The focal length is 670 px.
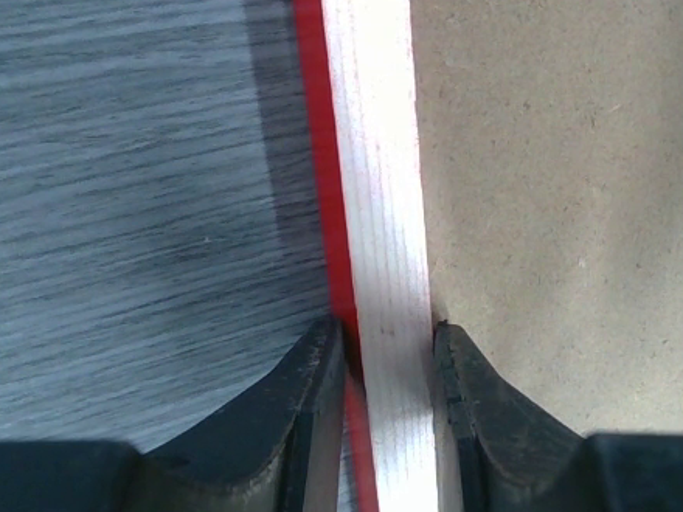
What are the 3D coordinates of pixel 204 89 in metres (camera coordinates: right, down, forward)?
(-0.025, -0.031, 0.126)

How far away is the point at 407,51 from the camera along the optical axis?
12.4 cm

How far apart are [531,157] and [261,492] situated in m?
0.101

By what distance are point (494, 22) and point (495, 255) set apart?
49 mm

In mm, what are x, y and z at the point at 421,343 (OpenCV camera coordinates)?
(17, 18, 141)

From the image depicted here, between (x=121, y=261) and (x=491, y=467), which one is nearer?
(x=491, y=467)

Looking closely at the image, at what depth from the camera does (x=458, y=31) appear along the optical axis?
12.8 centimetres

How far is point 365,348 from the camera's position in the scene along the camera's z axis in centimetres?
13.7

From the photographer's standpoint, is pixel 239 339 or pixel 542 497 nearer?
pixel 542 497

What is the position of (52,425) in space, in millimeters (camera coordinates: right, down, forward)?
(-58, 34, 140)

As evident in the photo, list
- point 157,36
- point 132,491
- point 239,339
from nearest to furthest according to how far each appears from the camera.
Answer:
point 132,491
point 157,36
point 239,339

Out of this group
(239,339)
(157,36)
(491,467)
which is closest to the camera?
(491,467)

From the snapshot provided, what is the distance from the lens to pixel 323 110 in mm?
126

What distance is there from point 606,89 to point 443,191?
0.043 metres

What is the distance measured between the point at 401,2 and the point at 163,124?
0.161 ft

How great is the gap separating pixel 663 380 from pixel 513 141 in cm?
8.6

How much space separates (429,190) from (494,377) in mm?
46

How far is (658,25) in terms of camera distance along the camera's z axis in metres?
0.139

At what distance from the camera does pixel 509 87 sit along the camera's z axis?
13.5 centimetres

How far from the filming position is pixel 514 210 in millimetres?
145

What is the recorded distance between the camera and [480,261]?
0.480ft

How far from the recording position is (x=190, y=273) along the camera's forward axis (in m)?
0.137
